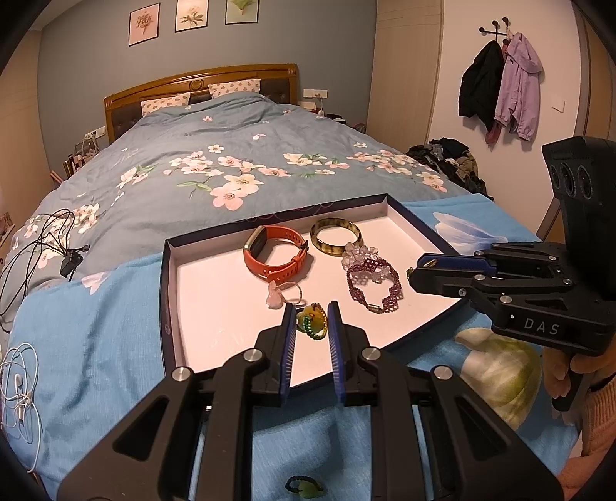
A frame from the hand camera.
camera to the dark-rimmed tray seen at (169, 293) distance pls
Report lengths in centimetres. 19.4
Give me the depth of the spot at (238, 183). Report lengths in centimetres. 50.6
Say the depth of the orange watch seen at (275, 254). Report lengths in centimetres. 26.0
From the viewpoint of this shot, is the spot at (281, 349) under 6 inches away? yes
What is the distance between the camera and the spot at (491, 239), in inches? 11.9
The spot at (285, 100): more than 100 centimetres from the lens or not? yes
